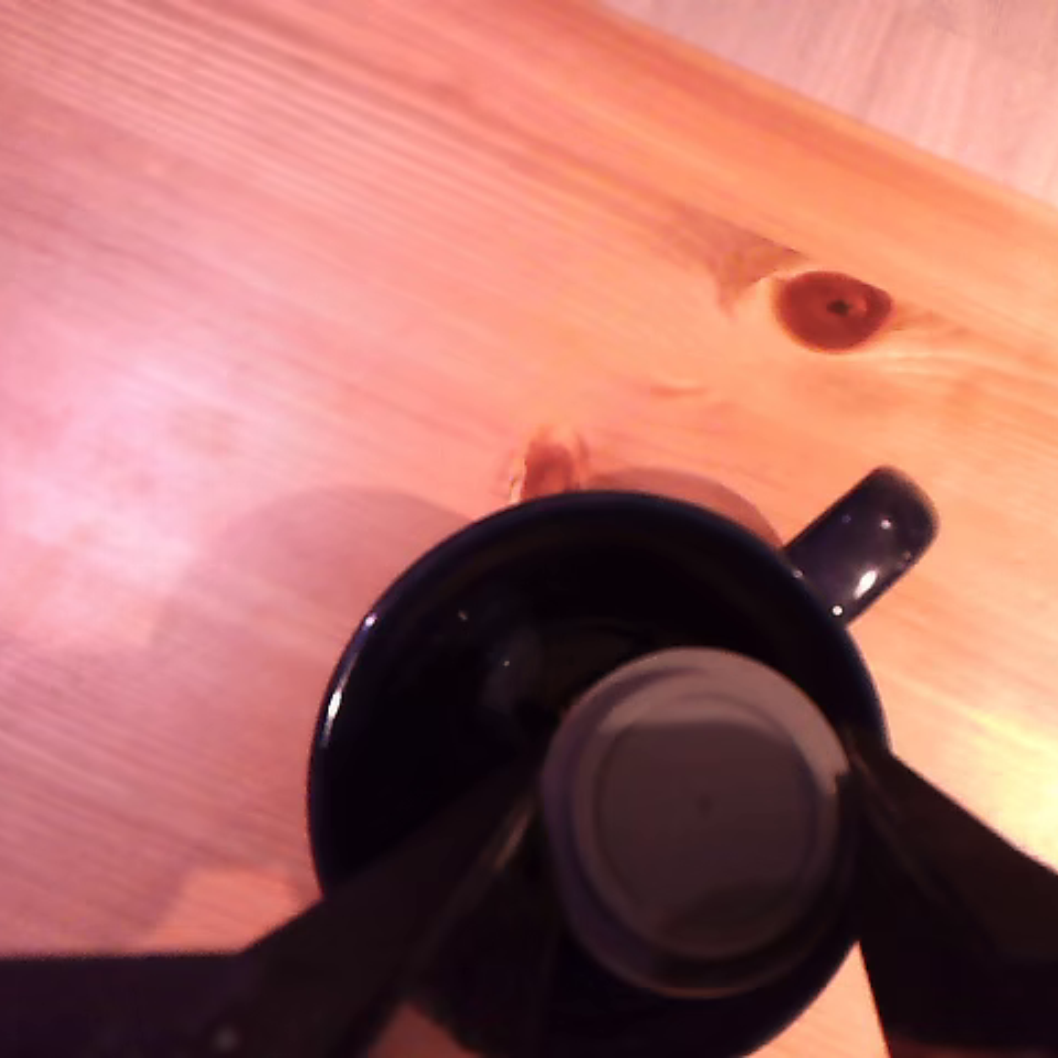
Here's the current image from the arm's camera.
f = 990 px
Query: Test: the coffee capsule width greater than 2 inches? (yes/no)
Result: No.
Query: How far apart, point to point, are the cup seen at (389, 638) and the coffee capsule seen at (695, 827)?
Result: 2.4 inches.
